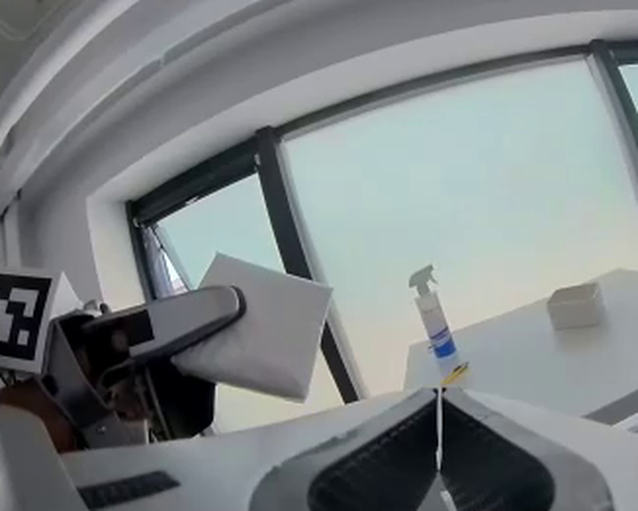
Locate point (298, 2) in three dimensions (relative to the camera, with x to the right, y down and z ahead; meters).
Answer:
(-0.150, -0.896, 0.933)

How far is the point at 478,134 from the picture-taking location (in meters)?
1.112

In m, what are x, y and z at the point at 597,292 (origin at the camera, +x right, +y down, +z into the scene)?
(0.626, 0.095, 0.472)

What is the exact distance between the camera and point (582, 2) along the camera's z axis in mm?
625

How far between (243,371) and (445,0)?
1.293 metres

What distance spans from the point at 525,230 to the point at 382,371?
91.4 centimetres

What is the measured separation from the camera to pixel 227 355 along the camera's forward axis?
203mm

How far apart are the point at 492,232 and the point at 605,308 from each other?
0.671 metres

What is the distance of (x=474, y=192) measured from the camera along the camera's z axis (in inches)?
44.31

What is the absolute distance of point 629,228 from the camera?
0.844m

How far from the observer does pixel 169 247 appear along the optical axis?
173.5cm

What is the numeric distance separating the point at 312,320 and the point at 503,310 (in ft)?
3.890

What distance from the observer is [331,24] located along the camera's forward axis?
992mm

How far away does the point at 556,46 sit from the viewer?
887 mm

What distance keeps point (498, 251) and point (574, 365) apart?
32.05 inches

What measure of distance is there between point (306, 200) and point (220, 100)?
0.549 m

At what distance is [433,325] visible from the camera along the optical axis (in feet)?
2.245

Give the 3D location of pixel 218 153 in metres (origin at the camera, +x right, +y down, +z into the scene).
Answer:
(-0.512, -0.485, 1.501)

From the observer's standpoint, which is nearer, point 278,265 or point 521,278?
point 521,278
